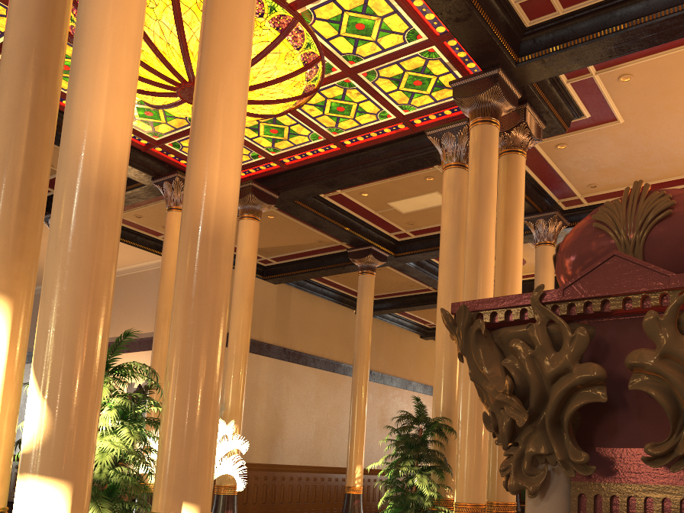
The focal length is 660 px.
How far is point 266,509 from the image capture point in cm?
1585

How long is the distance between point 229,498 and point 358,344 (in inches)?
179

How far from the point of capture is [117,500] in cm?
429

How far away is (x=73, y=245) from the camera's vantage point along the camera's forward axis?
12.0 feet

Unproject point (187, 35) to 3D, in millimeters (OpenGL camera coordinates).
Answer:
(-1651, 2293, -7834)

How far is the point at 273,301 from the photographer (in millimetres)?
17281

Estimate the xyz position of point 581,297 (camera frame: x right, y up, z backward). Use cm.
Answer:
(29, -5, -78)

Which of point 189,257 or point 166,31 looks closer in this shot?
point 189,257

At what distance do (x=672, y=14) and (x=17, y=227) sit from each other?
20.9 feet

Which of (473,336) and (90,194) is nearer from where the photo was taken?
(473,336)

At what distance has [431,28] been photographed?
803cm

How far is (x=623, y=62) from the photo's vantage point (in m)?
8.30

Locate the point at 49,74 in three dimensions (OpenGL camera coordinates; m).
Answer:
(-1.83, 1.10, -4.63)

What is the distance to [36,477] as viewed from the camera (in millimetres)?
3280

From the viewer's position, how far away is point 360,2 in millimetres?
7757

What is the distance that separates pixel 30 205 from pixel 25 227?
14 cm

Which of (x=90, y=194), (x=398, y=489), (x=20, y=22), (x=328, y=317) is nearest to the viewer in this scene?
(x=90, y=194)

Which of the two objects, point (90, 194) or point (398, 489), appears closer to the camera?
point (90, 194)

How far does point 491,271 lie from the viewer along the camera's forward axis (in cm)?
761

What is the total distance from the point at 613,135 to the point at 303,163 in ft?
15.8

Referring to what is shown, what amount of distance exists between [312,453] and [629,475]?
690 inches

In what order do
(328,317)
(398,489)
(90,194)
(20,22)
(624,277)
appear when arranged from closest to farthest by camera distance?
(624,277) → (90,194) → (20,22) → (398,489) → (328,317)

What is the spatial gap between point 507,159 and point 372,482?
44.1 feet
